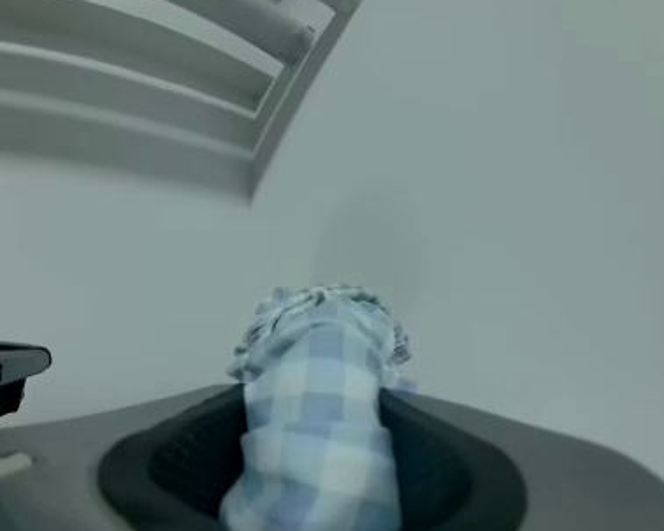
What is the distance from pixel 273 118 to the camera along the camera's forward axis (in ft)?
2.617

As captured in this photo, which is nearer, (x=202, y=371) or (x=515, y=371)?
(x=515, y=371)

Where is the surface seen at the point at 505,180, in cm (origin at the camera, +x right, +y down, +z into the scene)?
(24.3, -11.6, 32.8)

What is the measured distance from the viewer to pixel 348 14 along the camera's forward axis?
0.565m

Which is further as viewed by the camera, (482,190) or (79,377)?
(79,377)

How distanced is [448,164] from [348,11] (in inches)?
22.83

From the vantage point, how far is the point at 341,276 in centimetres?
53.6

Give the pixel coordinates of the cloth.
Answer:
(313, 443)

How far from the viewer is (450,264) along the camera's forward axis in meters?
0.382

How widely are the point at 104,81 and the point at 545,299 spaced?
1130 millimetres

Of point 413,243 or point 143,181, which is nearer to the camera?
point 413,243

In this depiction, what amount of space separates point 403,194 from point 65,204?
0.774 m

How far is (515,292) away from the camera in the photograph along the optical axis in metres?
0.315

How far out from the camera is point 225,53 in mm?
680

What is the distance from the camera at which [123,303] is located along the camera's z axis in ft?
1.792

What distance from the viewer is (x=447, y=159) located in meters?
0.390

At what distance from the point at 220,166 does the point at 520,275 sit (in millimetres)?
843

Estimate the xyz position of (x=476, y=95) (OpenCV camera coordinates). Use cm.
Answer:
(23.5, -26.6, 35.1)
